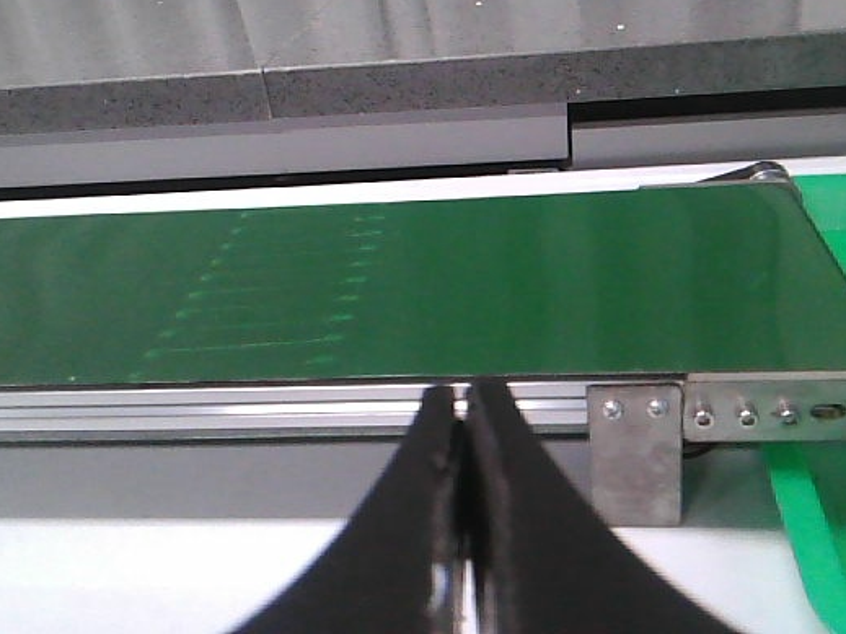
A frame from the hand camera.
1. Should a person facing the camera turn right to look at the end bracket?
no
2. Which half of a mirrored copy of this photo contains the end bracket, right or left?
left
